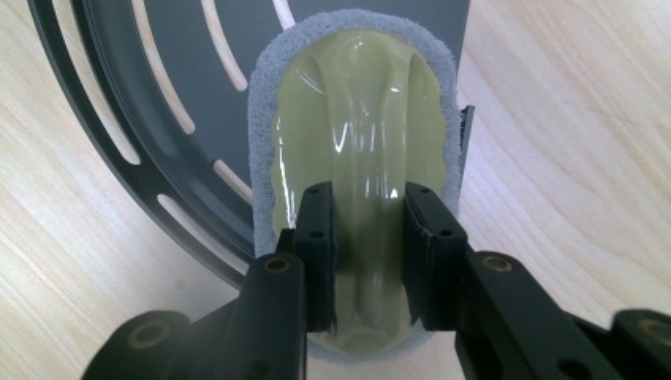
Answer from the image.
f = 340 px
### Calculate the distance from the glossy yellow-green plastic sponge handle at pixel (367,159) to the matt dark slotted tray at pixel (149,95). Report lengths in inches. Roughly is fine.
Roughly 6 in

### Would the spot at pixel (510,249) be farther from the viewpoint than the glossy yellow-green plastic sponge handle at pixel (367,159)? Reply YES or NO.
YES

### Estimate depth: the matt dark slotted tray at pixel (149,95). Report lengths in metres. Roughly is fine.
Roughly 0.20 m

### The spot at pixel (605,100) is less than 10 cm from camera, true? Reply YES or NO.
NO

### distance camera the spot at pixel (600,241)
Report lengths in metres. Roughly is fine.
Roughly 0.20 m

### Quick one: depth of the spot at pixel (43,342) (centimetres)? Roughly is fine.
Roughly 23 cm

